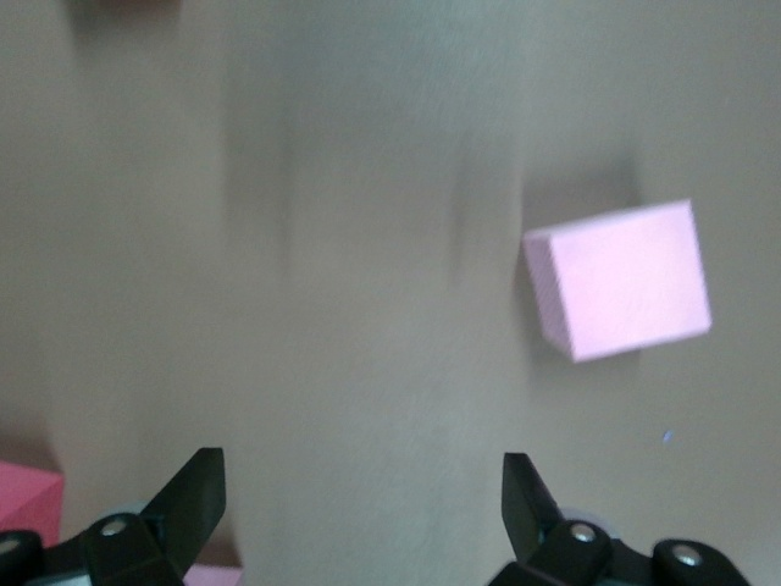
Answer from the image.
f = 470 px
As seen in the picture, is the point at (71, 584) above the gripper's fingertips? No.
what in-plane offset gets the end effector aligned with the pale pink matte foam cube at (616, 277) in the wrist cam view 111 millimetres to the right / 67 millimetres up.
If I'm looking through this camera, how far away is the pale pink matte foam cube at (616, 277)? Approximately 213 millimetres.
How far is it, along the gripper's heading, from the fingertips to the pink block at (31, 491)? Approximately 112 millimetres.
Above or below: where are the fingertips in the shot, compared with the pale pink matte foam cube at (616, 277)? Below.
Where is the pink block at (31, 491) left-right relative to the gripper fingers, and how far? 208 millimetres to the left.
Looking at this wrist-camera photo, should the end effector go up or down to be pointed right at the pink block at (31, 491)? Down.
